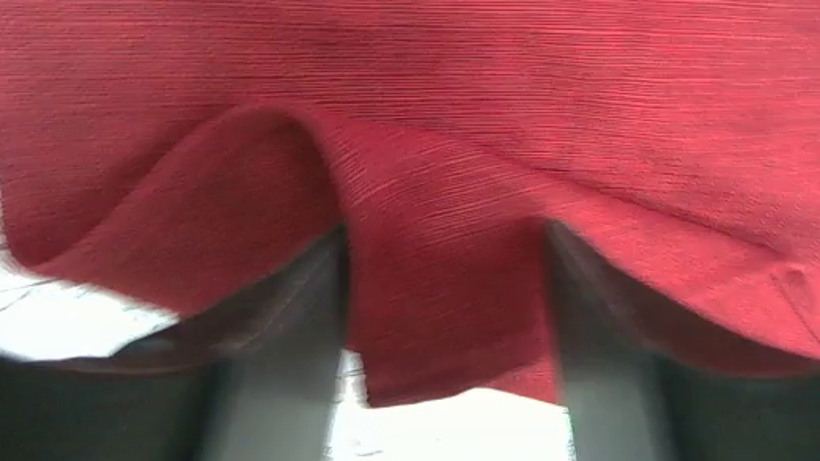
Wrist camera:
Input: you're the gripper. is the red cloth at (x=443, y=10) less than 5 in from your fingertips?
Output: yes
